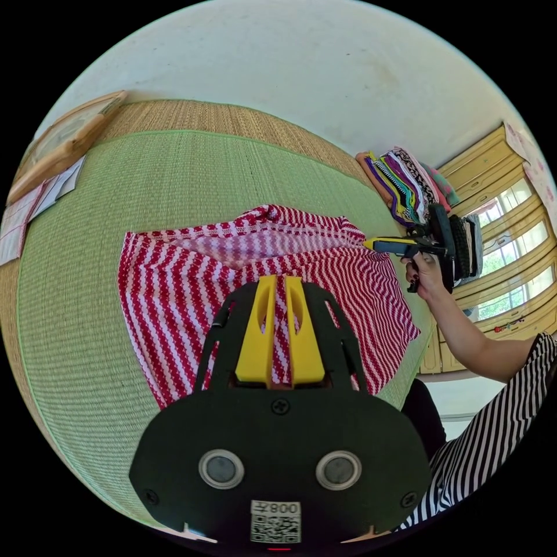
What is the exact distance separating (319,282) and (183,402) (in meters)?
0.26

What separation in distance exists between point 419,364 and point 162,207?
78.9cm

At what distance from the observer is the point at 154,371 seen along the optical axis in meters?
0.13

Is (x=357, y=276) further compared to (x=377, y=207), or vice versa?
(x=377, y=207)

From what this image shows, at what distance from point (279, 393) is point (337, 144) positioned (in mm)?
1086

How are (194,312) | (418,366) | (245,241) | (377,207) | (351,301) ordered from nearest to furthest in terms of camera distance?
(194,312)
(245,241)
(351,301)
(418,366)
(377,207)

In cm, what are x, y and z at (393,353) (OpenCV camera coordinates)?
(25.9, 16.5, 31.0)

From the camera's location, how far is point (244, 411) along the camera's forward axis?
1.76 inches

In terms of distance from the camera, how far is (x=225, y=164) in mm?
275

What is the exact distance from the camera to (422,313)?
535 millimetres

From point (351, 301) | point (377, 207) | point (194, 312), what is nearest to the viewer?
point (194, 312)

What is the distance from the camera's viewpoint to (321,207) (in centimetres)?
38.2

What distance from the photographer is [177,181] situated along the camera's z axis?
215mm

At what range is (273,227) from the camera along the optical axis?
0.25 meters

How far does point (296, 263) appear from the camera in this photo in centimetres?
26.1

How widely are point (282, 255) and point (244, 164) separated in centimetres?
23.7

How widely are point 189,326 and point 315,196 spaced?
399 millimetres

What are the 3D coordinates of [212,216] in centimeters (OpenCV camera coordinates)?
(-11.0, -10.4, 23.2)

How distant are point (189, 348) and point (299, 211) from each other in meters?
0.29

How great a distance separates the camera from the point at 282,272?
24.6 centimetres

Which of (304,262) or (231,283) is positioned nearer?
(231,283)

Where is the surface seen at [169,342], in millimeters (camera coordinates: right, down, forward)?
(-127, 67, 151)

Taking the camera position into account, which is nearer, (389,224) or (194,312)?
(194,312)
